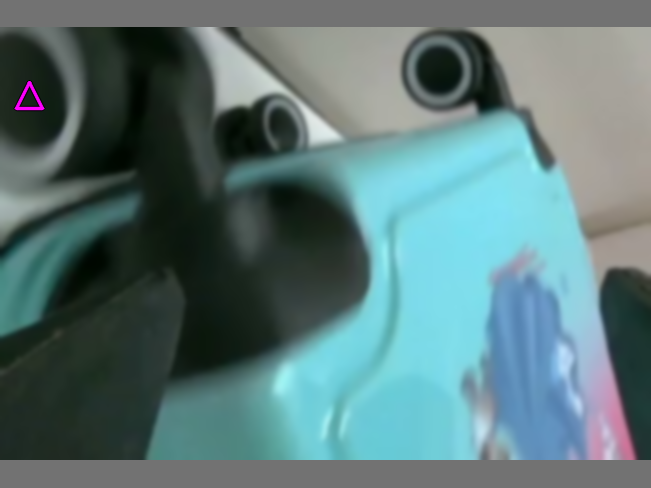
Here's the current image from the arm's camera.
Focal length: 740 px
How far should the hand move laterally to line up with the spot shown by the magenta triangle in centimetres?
left 9.0
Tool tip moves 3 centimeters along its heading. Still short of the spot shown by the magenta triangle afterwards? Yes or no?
Yes
